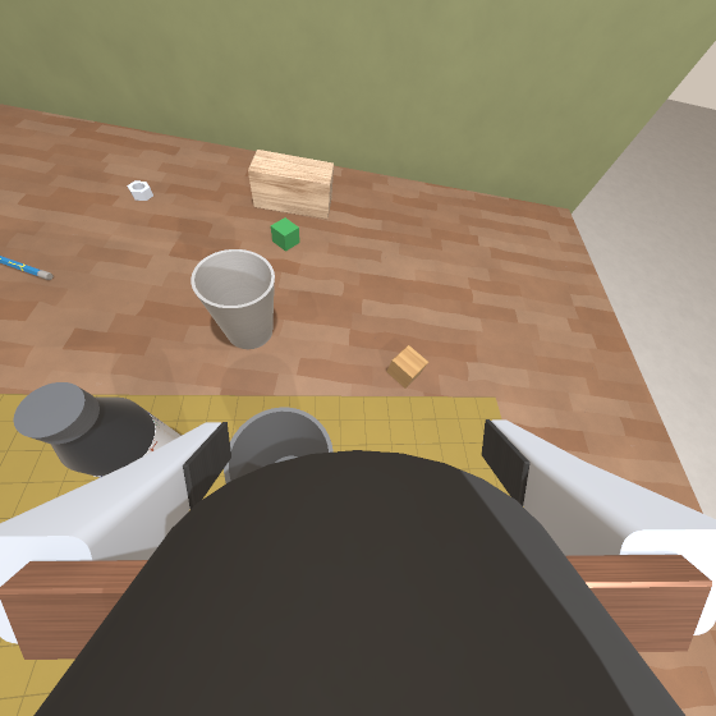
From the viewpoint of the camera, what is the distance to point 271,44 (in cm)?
42.5

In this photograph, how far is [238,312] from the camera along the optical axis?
0.278 m

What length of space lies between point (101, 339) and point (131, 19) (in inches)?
17.72

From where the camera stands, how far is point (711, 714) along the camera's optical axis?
0.817 ft

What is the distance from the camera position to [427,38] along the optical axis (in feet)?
1.342

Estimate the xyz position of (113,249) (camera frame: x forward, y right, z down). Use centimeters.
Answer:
(39.6, -32.0, -14.1)

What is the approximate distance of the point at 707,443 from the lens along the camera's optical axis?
4.159 feet

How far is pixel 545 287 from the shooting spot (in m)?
0.477

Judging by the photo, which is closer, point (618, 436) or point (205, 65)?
point (618, 436)

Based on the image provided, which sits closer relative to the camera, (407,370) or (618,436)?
(407,370)

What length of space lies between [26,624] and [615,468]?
462 millimetres

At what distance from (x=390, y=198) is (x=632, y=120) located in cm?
38.4

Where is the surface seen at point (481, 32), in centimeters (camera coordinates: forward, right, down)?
(40.0, 16.3, -43.1)

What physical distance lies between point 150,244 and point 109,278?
0.070 meters

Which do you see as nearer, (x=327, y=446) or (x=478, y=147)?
(x=327, y=446)

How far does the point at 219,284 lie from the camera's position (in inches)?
12.60

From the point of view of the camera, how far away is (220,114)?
0.503 m

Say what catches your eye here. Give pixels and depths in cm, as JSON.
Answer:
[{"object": "cup", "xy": [275, 440], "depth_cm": 25.5}, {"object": "pencil", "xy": [26, 269], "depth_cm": 35.5}, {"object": "nut", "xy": [141, 191], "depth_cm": 43.7}, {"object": "bottle", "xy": [90, 427], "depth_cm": 16.5}, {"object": "block", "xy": [407, 366], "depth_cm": 33.6}, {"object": "cube", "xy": [285, 234], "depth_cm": 41.4}]
